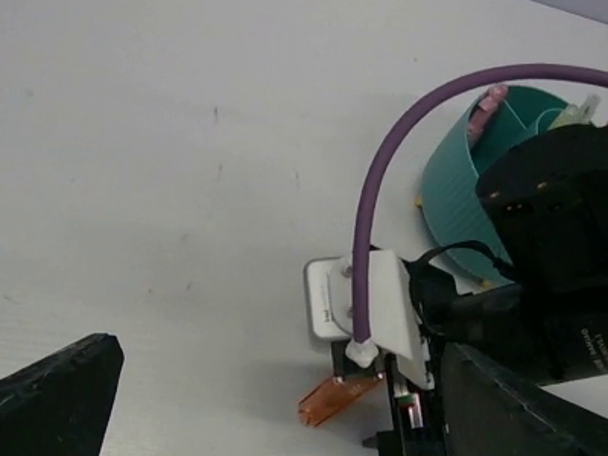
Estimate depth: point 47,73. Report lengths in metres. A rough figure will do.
Approximately 0.47 m.

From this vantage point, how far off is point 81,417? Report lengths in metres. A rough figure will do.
Roughly 0.12 m.

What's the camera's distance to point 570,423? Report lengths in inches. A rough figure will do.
Estimated at 3 in.

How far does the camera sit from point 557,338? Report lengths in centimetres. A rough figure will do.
It's about 28 cm away.

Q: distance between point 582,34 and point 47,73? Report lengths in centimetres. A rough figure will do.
I get 60 cm.

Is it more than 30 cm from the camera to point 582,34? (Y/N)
Y

